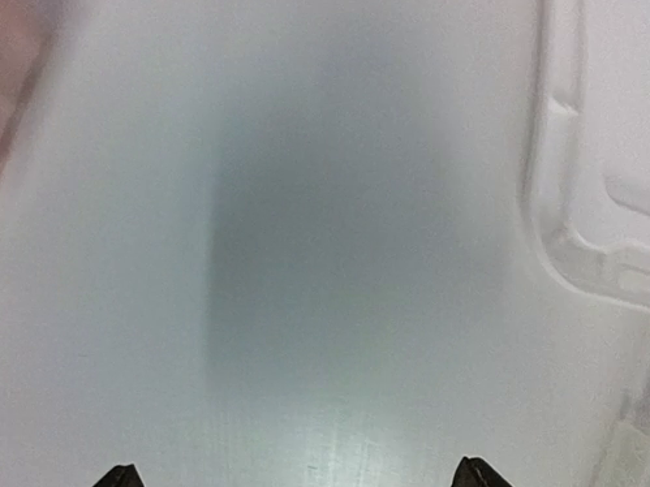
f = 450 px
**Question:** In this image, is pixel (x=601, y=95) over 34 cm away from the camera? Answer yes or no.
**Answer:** No

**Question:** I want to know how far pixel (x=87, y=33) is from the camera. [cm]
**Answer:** 20.4

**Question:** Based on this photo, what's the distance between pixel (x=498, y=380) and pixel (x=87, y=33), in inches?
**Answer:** 10.6

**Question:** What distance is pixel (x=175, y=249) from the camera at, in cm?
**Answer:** 19.1

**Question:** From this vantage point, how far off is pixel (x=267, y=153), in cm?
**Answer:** 19.1

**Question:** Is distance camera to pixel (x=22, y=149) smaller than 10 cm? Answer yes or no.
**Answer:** No

